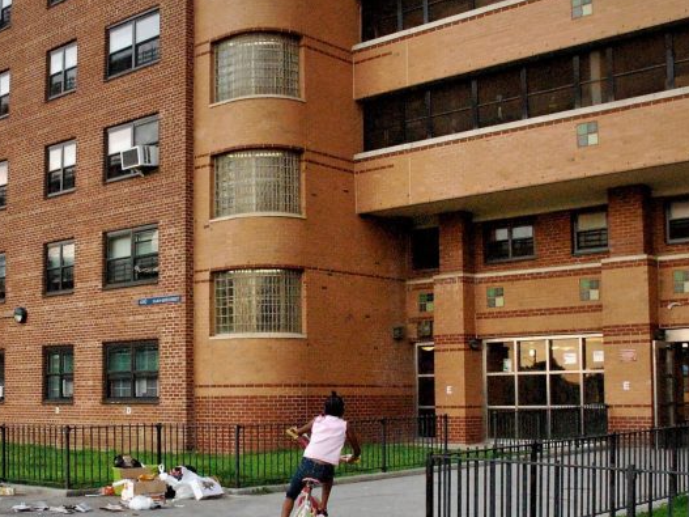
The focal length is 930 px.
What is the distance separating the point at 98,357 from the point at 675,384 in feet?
50.0

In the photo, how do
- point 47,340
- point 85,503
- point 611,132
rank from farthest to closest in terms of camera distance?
point 47,340 → point 611,132 → point 85,503

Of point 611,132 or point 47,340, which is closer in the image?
point 611,132

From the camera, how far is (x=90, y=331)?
85.8 ft

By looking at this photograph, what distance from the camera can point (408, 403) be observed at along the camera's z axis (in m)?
27.3

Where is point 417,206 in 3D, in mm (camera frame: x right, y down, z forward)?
(1937, -1390, 25786)

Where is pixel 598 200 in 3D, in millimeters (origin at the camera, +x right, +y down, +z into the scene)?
(6481, -1445, 25166)

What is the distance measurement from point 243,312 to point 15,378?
9100 mm

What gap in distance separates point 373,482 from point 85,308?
1270cm

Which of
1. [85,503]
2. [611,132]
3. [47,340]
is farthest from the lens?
[47,340]

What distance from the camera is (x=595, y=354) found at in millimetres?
25092

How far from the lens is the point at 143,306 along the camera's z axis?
25.1 meters

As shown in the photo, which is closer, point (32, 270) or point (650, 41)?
point (650, 41)

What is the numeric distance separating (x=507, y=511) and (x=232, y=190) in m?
16.8

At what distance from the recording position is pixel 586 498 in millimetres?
12234

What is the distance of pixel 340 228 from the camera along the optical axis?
84.7 feet

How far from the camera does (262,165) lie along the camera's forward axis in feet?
80.1

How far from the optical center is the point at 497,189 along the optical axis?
24.2 meters

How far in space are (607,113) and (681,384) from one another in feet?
23.0

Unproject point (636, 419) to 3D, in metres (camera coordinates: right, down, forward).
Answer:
(7.04, 3.94, 23.41)

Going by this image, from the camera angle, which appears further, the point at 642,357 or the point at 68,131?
the point at 68,131

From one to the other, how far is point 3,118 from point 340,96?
37.9ft

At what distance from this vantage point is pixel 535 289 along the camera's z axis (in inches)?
1019
